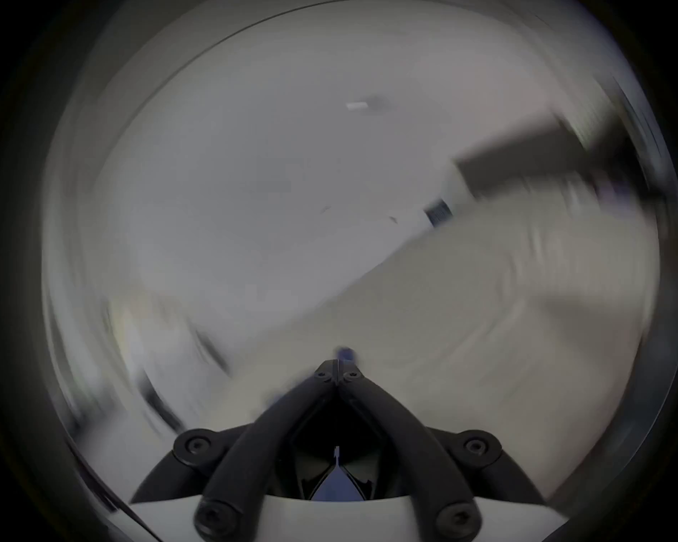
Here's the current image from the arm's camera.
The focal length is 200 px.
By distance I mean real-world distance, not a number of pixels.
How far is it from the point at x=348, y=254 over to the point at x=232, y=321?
Around 95cm.

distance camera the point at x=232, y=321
Around 131cm.

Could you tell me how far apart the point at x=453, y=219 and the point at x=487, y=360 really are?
Around 75cm.

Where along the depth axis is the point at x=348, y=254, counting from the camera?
Around 126cm.

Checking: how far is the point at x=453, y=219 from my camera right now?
Around 82cm.

